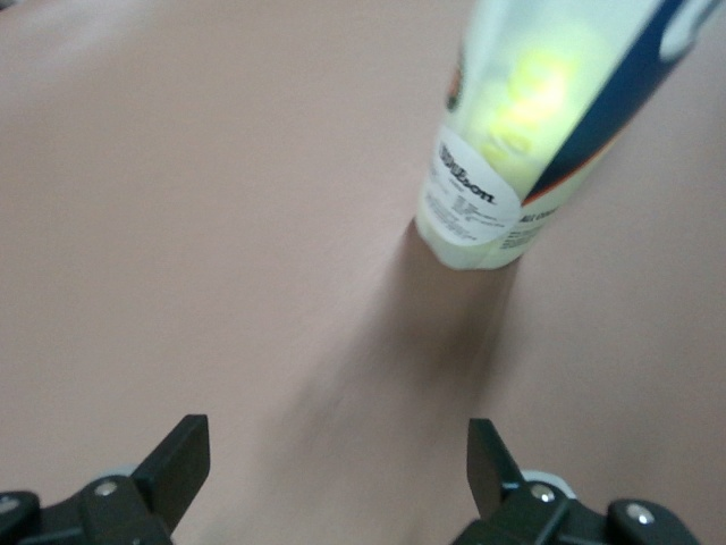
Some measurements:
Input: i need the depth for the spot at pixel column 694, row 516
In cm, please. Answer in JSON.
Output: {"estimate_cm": 22.5}
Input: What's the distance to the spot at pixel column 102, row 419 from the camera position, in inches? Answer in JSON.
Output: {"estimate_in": 9.0}
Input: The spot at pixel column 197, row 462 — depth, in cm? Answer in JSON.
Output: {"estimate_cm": 14.1}
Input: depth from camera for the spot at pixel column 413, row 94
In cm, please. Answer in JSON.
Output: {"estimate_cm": 32.9}
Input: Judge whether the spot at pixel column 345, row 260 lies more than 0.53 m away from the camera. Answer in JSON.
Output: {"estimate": false}
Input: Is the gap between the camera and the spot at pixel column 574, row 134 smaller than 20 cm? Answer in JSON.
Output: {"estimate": true}
